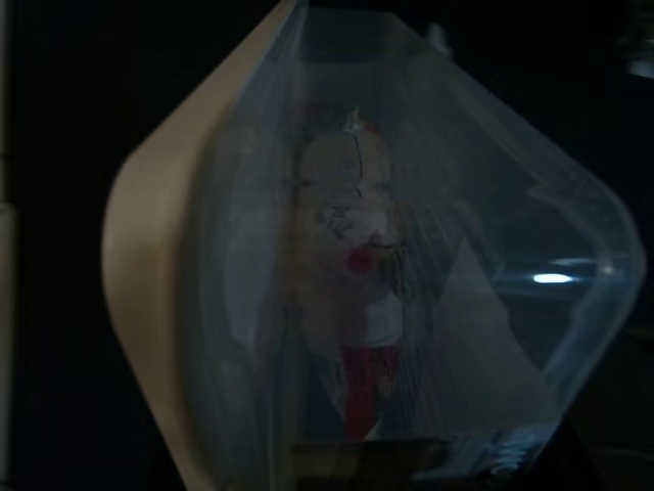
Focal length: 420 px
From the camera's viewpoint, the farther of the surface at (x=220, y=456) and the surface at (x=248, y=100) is the surface at (x=248, y=100).
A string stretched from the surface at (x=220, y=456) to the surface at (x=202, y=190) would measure 65 millimeters.
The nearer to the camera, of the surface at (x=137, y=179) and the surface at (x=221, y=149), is the surface at (x=137, y=179).
